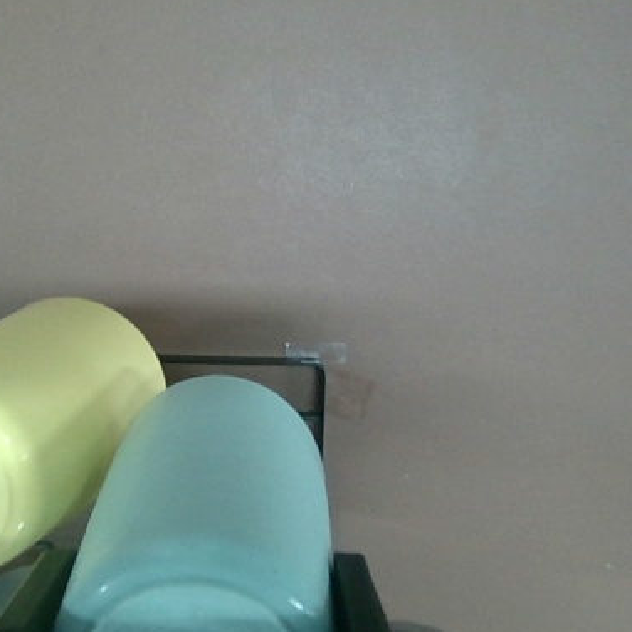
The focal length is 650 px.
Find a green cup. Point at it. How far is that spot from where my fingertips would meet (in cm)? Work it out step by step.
Where the fingertips would meet: at (208, 584), depth ≈ 16.4 cm
Green cup: at (197, 570), depth ≈ 11.9 cm
Ahead = object depth - fingertip depth = 11.9 - 16.4 = -4.5 cm
Right of the fingertips ≈ 0.1 cm
Down from the fingertips ≈ -1.9 cm
Distance = √(ahead² + right² + down²) = √((-4.5)² + 0.1² + (-1.9)²) = 4.9 cm
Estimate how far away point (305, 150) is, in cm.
30.9
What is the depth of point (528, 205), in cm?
31.1
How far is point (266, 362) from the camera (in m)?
0.325
